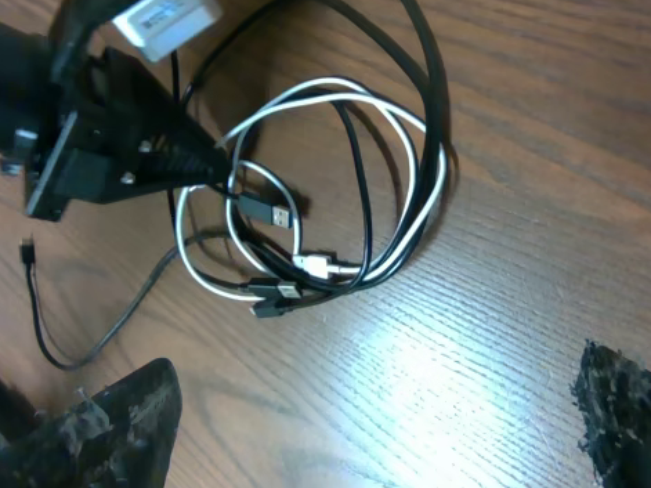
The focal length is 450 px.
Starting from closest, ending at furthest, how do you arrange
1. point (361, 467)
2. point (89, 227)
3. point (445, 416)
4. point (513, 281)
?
1. point (513, 281)
2. point (445, 416)
3. point (361, 467)
4. point (89, 227)

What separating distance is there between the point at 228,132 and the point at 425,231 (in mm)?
156

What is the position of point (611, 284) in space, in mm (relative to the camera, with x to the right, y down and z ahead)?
(131, 18, 193)

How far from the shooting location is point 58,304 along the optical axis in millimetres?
450

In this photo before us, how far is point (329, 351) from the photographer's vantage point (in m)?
0.281

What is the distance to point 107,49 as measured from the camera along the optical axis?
24.3cm

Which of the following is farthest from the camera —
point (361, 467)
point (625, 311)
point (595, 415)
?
point (361, 467)

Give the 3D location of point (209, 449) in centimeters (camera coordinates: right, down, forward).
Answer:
(-8.7, 15.6, 34.9)

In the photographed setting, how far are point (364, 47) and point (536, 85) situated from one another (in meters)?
0.099

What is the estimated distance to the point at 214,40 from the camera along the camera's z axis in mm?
314

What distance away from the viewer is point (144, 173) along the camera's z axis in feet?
0.832

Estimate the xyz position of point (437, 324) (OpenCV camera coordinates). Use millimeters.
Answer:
(61, 44, 241)

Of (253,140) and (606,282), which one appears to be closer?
(606,282)

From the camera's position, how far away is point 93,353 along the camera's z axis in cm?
42.4

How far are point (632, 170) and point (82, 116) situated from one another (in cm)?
23.9

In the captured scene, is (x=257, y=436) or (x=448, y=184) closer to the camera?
(x=448, y=184)

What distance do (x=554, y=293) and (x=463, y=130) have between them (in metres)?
0.093

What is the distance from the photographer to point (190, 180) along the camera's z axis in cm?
27.5

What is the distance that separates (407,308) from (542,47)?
149 millimetres

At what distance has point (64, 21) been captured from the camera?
0.215 m

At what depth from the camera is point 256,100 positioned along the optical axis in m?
0.298

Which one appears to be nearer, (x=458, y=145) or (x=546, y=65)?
(x=546, y=65)

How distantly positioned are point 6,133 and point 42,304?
1.023 feet
